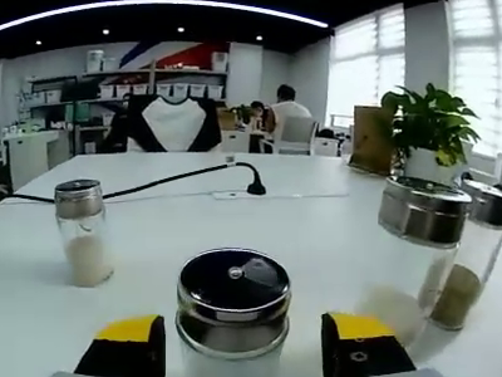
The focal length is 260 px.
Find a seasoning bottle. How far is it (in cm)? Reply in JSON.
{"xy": [422, 213], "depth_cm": 10.3}
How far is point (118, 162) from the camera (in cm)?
75.5
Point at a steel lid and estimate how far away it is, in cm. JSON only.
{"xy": [230, 285], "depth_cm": 8.9}
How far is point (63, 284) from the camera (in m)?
0.19
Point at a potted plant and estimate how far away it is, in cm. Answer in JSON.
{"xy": [431, 127], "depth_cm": 68.0}
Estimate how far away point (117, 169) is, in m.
0.67
